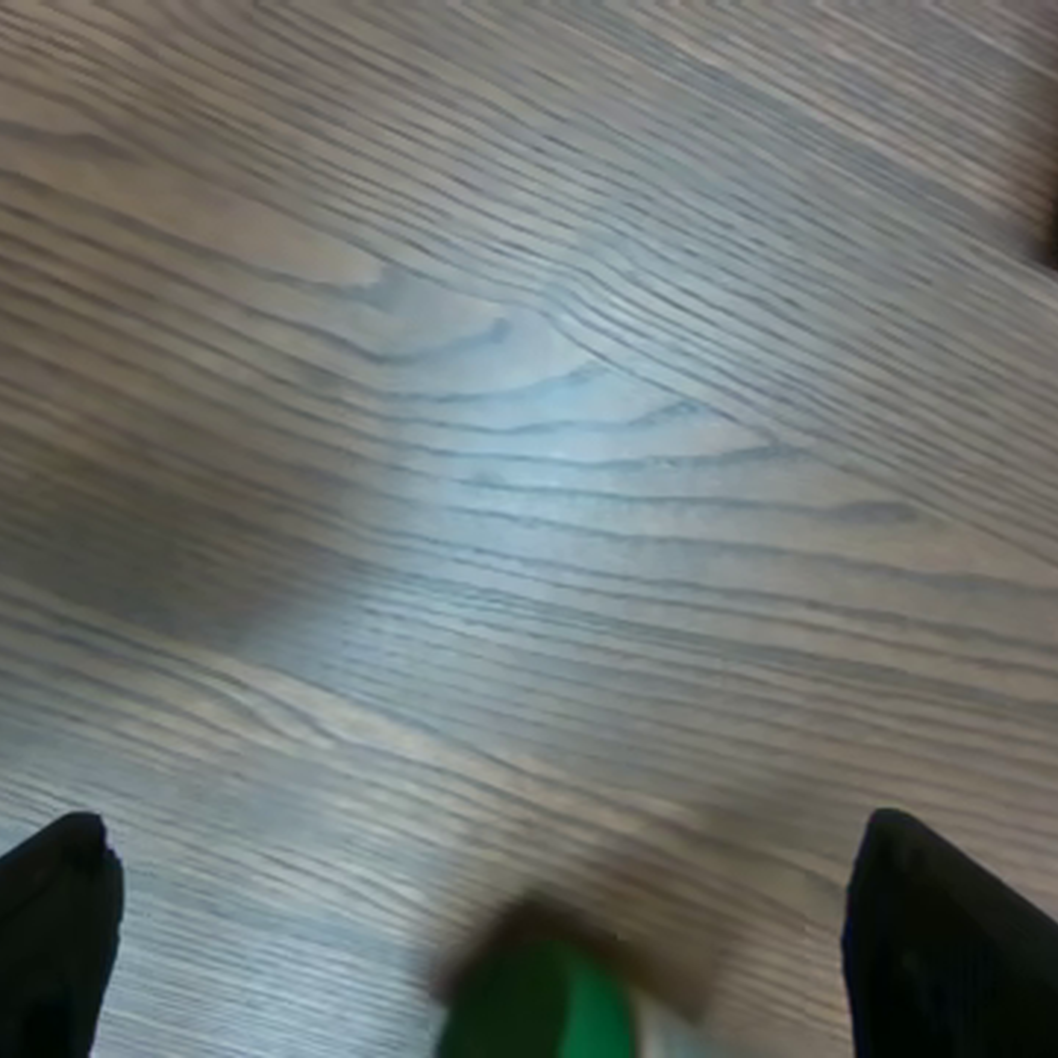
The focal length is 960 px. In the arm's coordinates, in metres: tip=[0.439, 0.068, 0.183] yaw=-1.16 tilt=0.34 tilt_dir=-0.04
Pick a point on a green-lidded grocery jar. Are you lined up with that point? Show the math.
Green-lidded grocery jar: at (542, 1003)
Going straight down, the gripper lands at: (330, 550)
Gap right in the image ≈ 0.059 m
Gap up in the image ≈ -0.128 m
Image right, in the arm's axes = (cos(yaw), sin(yaw)) = (cos(-1.16), sin(-1.16)) = (0.399, -0.917)
Image up, in the arm's axes = (-sin(yaw), cos(yaw)) = (0.917, 0.399)
Move = gap right × image right + gap up × image up = 0.059 × (0.399, -0.917) + (-0.128) × (0.917, 0.399) = (-0.094, -0.105) m
New position = tip + move = (0.439, 0.068) + (-0.094, -0.105) = (0.345, -0.037) m
Distance to move = √((-0.094)² + (-0.105)²) = 0.141 m
Lined up (within 0.02 m)? 0.141 ≥ 0.02, so no
